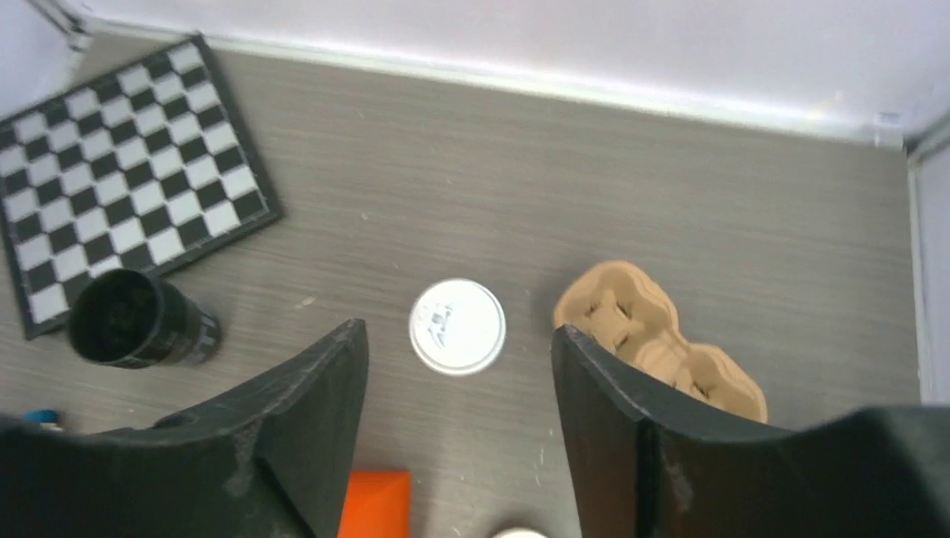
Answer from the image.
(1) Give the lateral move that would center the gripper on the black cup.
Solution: My estimate is 27.3 cm to the left.
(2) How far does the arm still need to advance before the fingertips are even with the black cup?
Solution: Approximately 15.9 cm.
